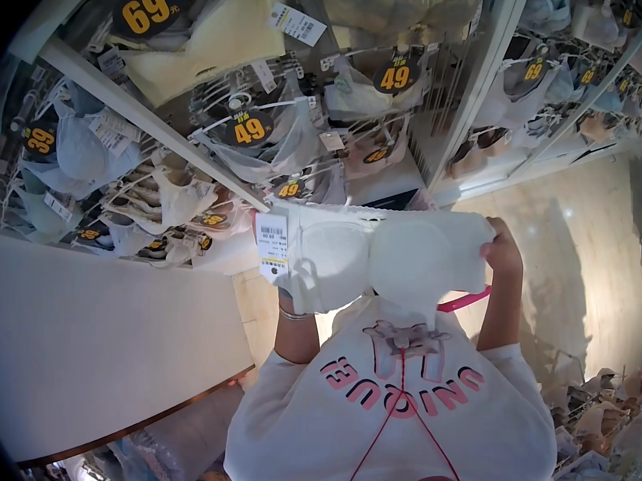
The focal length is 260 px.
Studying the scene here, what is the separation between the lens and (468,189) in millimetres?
1309

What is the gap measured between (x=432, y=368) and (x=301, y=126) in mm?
488

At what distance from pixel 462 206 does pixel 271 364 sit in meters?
1.440

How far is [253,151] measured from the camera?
0.547 metres

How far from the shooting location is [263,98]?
0.565 metres

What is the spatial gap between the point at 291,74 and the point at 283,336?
0.522 meters

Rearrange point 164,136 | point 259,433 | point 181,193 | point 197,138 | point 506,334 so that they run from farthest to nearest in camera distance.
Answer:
1. point 181,193
2. point 197,138
3. point 164,136
4. point 506,334
5. point 259,433

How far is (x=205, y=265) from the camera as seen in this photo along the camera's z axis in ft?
4.238

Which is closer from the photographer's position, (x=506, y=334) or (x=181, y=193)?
(x=506, y=334)

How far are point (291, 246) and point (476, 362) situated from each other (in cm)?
29.3

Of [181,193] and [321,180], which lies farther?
[321,180]

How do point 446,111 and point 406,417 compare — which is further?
point 446,111

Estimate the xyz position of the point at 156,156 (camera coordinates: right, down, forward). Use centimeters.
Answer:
(-38.8, -19.8, 48.2)

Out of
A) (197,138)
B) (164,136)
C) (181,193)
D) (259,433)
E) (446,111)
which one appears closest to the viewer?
(259,433)

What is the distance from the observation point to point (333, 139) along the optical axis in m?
0.584

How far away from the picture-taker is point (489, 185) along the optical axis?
129.1 cm

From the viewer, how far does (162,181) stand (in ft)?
1.633

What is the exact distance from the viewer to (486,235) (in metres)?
0.284

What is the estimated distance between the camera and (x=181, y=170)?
57.4 centimetres

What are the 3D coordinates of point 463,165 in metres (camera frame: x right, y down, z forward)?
(0.524, -0.286, 0.811)

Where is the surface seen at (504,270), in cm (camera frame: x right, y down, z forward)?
(25.3, 4.0, 28.5)

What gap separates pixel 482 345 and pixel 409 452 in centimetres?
30.1

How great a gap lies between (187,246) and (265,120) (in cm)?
70.5
